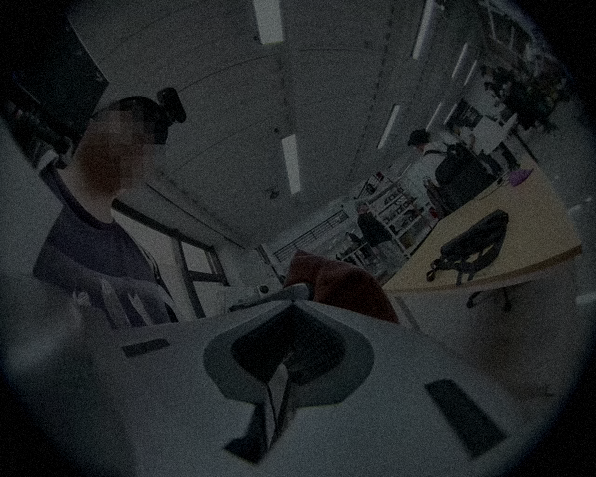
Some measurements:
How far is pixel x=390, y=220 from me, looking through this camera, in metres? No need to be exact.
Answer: That's 3.27 metres.
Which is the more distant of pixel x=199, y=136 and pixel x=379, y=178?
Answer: Pixel x=379, y=178 is deeper.
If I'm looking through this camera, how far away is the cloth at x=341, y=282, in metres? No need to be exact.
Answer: That's 0.14 metres.
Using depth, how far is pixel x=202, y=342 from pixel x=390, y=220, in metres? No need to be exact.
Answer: About 4.10 metres apart.
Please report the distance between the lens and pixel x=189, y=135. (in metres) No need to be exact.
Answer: Around 1.15 metres.
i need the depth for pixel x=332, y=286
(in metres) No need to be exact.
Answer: Depth: 0.14 metres.
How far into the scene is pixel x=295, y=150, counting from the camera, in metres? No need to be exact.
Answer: About 1.75 metres from the camera.
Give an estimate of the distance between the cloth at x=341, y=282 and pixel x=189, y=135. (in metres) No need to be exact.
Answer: Roughly 1.96 metres.
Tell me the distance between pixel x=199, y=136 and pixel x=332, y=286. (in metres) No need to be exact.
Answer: I get 1.96 metres.
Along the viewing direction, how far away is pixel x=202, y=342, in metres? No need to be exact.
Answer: It's about 0.05 metres away.
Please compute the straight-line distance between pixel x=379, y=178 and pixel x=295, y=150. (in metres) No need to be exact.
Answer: Close to 3.97 metres.
